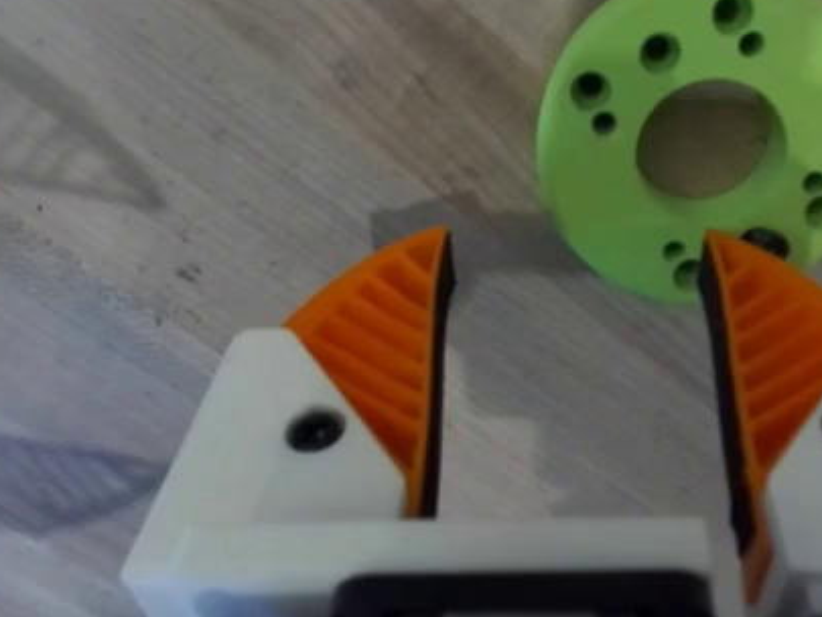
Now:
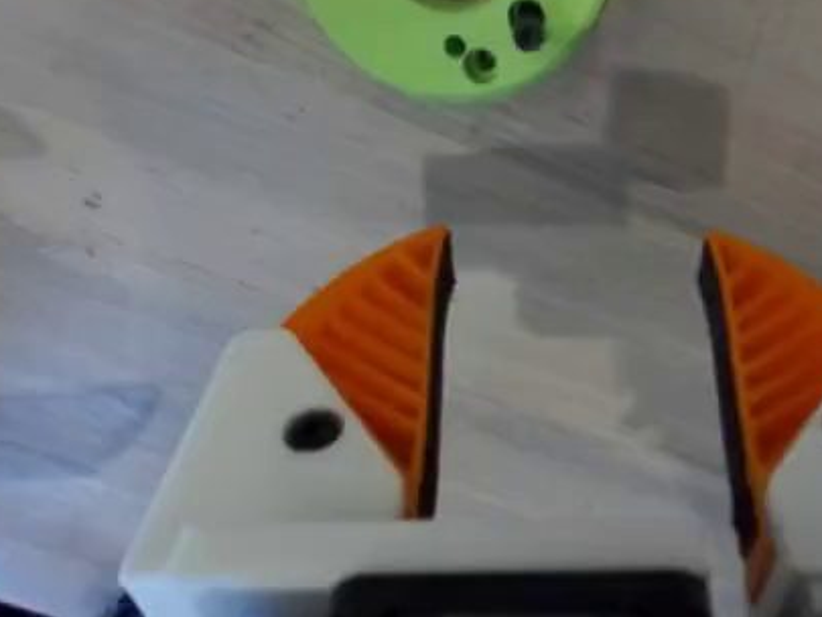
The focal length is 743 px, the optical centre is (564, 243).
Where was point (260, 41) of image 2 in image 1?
[458, 185]
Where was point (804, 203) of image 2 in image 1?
out of view
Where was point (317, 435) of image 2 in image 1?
on the gripper
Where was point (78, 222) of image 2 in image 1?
[159, 287]
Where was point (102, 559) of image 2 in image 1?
out of view
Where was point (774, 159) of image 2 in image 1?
out of view
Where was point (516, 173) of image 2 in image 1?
[654, 378]
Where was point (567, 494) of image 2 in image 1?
out of view
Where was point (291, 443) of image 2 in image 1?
on the gripper
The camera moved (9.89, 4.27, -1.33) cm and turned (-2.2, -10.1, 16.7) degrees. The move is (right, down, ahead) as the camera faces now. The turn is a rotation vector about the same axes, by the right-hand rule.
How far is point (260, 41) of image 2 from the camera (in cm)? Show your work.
Same point in image 1: (458, 185)
Lens distortion: small
With the camera's turn undone = (458, 185) rotated by (2.2, 10.1, -16.7) degrees = (572, 171)
Parallax in x = 572 - 260 = 312 px
Pixels from centre = 572 - 564 = 8 px
Depth = (focal length * move right - pixels from centre * move ahead) / parallax = (743 * 9.89 - 8 * (-1.33)) / 312 = (7348.27 - (-10.64)) / 312 = 7358.91 / 312 = 23.6 cm
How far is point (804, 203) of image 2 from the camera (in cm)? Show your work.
Same point in image 1: out of view, so can't triangulate
Depth by eye ~ 25.0 cm
